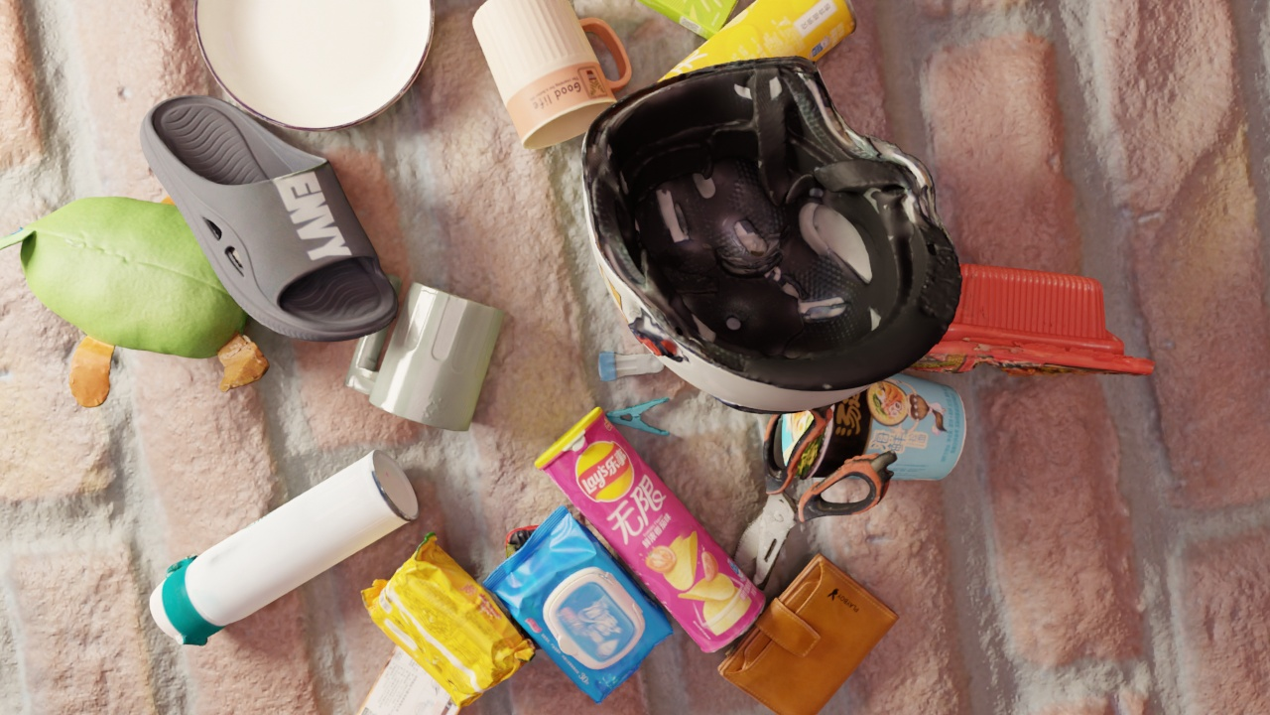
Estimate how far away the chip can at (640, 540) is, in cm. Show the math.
Edges: (564, 433), (740, 634)
Actual size across the view ≈ 22.0 cm
Size in pixels = √((740 - 564)² + (634 - 433)²) = 267 px
Focal length ≈ 910 px
Depth = focal length · actual size / size in pixels = 910 · 22.0 / 267 = 75.0 cm
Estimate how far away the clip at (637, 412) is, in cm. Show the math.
Edges: (605, 414), (669, 434)
Actual size across the view ≈ 5.7 cm
Size in pixels = √((669 - 605)² + (434 - 414)²) = 67 px
Depth = focal length · actual size / size in pixels = 910 · 5.7 / 67 = 77.4 cm
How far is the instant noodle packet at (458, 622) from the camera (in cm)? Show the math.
Edges: (398, 568), (501, 682)
Actual size across the view ≈ 12.2 cm
Size in pixels = √((501 - 398)² + (682 - 568)²) = 154 px
Depth = focal length · actual size / size in pixels = 910 · 12.2 / 154 = 72.1 cm
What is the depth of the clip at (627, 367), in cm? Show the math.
Edges: (598, 366), (664, 366)
Actual size across the view ≈ 5.6 cm
Size in pixels = 664 - 598 = 66 px
Depth = focal length · actual size / size in pixels = 910 · 5.6 / 66 = 77.2 cm
